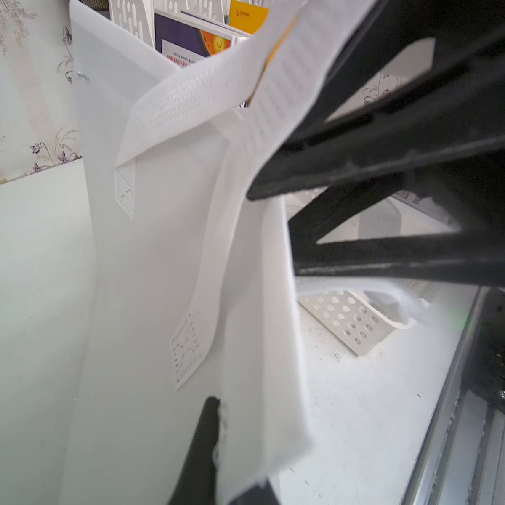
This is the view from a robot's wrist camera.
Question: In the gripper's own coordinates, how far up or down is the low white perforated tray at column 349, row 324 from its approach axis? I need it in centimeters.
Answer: 14.5 cm down

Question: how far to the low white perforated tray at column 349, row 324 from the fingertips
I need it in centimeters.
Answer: 29.6 cm

